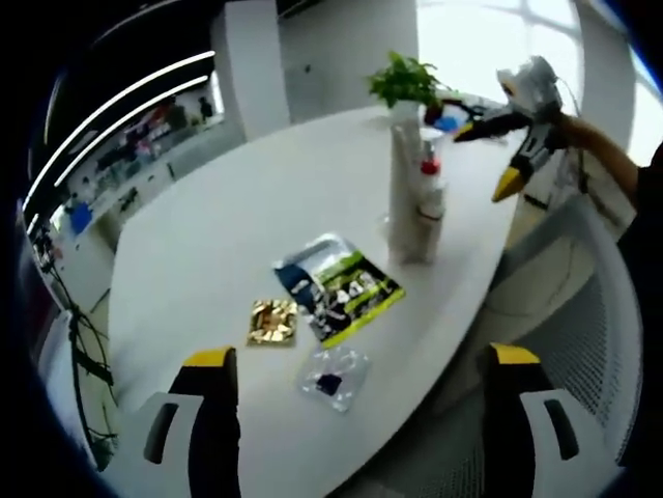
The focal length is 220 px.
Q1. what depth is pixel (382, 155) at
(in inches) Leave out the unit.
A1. 23.2

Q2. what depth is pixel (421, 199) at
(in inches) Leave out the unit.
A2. 9.1

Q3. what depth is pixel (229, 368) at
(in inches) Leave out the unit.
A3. 3.2

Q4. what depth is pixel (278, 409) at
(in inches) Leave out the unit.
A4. 6.8

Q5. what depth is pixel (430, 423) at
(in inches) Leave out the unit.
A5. 6.2

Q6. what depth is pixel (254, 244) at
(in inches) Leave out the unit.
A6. 13.8

